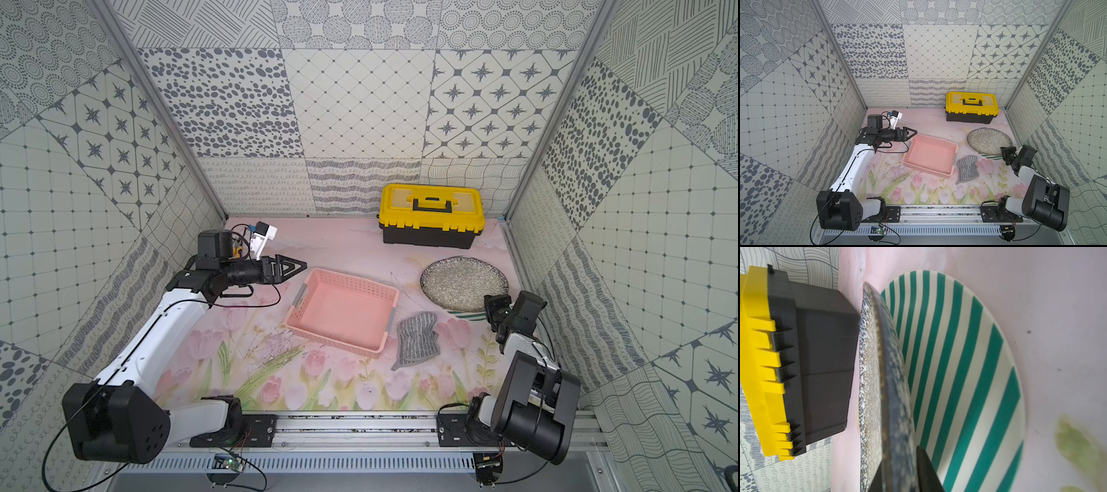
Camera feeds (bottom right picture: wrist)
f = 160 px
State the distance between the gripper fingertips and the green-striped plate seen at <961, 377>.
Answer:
7.8cm
